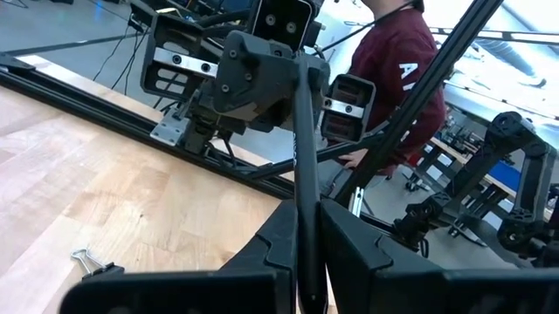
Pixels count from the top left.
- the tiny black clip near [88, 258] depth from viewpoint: 30.4 cm
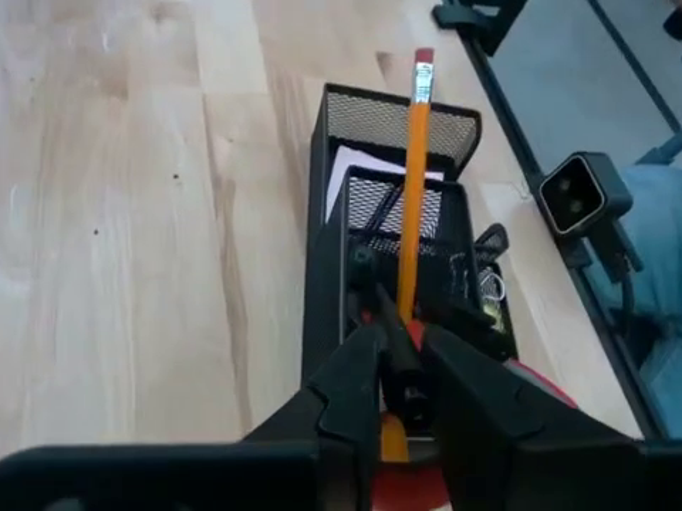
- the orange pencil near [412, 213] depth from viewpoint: 16.3 cm
